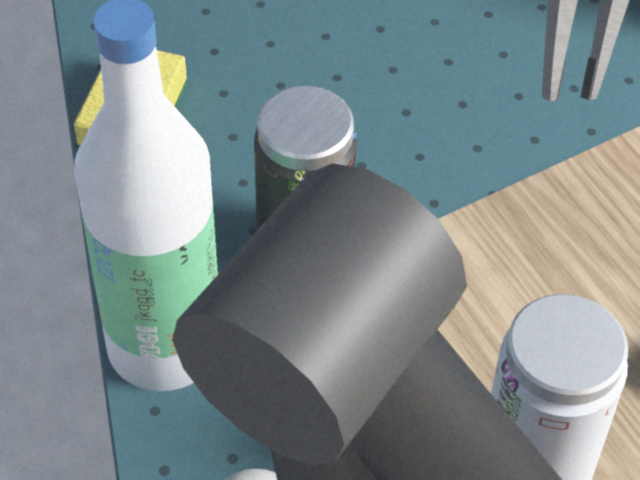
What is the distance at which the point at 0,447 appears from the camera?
163.1 cm

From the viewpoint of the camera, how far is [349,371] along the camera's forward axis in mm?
508

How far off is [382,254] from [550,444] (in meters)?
0.362

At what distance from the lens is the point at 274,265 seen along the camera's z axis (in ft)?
1.699

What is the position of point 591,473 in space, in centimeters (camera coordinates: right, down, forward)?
(16.2, 14.0, 90.9)

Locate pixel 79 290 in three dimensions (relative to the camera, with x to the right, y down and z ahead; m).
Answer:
(-0.277, 0.058, 1.752)

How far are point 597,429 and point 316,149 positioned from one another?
23.6 centimetres

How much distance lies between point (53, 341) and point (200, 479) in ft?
2.621

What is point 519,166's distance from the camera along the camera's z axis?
109.7 cm

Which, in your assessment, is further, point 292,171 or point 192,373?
point 292,171

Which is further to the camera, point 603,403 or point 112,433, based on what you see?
point 112,433

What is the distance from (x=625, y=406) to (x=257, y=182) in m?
0.277

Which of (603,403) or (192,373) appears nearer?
(192,373)

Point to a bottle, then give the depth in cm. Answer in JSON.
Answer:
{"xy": [143, 203], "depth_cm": 82.8}

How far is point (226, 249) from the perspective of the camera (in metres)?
1.050

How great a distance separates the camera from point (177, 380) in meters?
0.975

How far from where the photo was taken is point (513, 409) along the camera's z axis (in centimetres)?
84.5

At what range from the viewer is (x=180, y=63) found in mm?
1111
